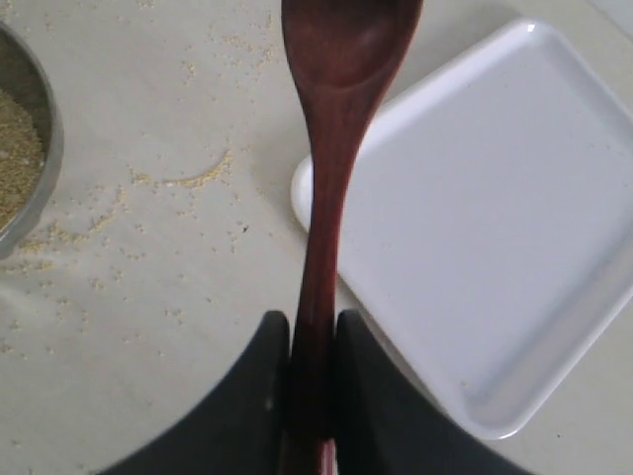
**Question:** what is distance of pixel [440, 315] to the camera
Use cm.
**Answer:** 29.6

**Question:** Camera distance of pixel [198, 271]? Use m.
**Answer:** 0.269

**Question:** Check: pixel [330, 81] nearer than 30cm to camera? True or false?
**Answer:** True

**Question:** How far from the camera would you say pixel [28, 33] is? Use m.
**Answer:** 0.287

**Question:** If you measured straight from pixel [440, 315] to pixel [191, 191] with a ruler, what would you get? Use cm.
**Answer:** 16.6

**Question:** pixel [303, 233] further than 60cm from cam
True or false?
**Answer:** False

